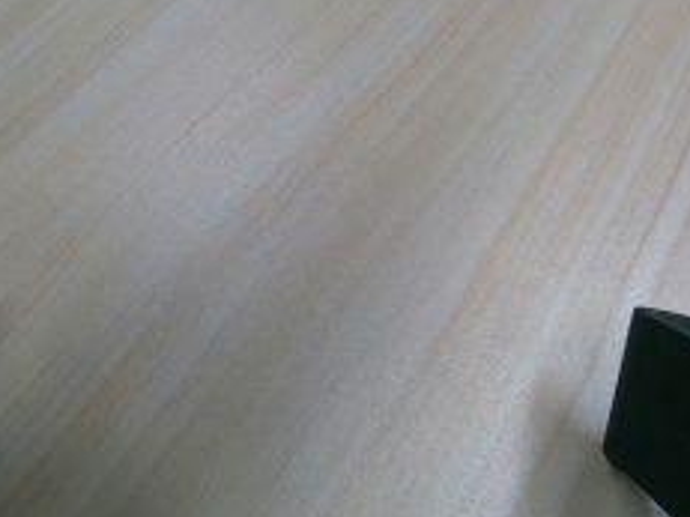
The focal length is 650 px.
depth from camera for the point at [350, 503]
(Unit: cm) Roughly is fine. Estimated at 9 cm.
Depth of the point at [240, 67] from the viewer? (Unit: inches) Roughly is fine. About 5 in.
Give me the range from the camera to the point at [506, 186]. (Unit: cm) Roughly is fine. Its depth is about 13 cm.
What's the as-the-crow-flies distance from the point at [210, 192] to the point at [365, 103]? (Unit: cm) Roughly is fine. Roughly 4 cm.
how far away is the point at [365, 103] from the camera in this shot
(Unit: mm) Close to 132 mm.
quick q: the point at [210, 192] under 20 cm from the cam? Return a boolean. true
